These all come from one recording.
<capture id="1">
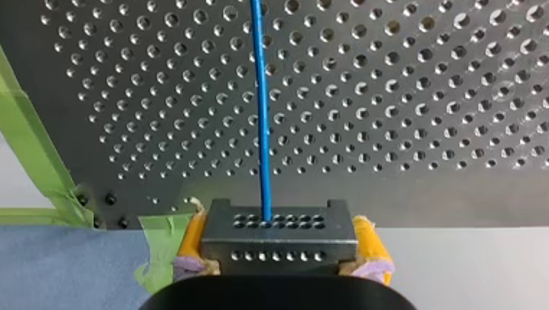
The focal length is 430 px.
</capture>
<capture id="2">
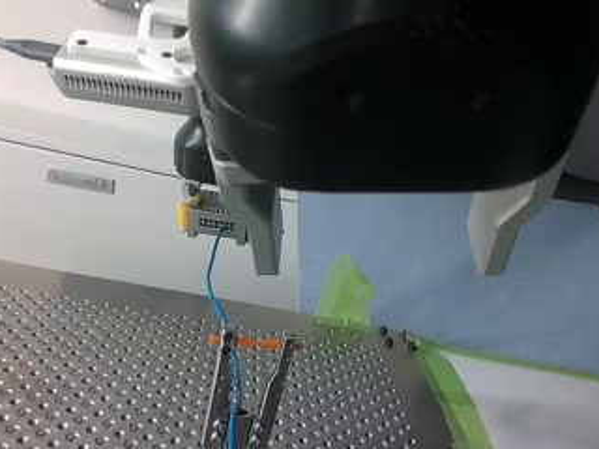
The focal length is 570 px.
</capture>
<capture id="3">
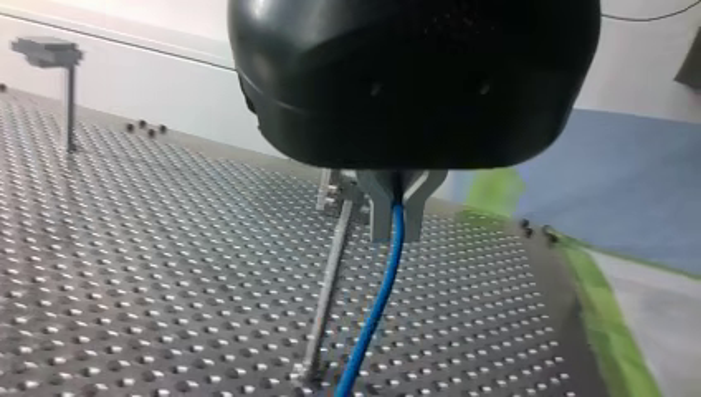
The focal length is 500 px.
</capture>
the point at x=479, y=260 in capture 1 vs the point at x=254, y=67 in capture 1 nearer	point at x=254, y=67 in capture 1
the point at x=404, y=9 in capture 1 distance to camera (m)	0.26
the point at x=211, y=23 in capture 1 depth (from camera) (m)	0.29
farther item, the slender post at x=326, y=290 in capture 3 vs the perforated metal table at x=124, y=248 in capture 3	perforated metal table
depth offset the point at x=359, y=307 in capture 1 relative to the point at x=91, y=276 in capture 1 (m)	-0.45
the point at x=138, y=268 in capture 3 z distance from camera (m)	0.37
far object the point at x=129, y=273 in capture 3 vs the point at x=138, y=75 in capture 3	point at x=138, y=75 in capture 3
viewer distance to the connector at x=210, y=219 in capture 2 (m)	0.44
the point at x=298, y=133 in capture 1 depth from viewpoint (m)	0.33
